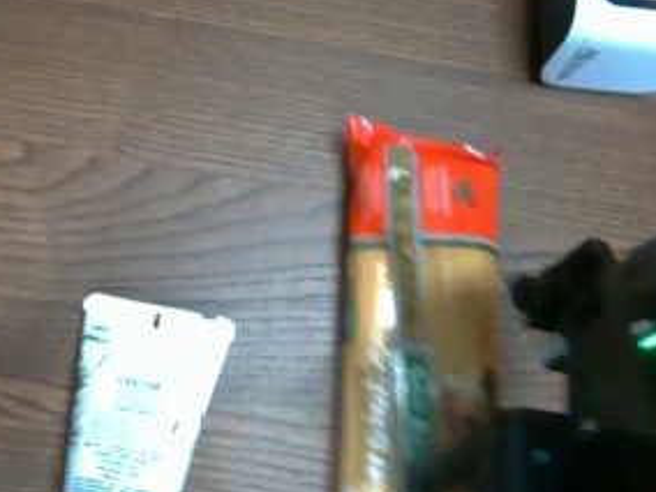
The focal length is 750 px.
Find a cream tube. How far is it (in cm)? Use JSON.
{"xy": [153, 352], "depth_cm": 36.9}
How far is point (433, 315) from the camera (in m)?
0.39
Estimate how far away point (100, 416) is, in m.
0.35
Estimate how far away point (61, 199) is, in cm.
39.9
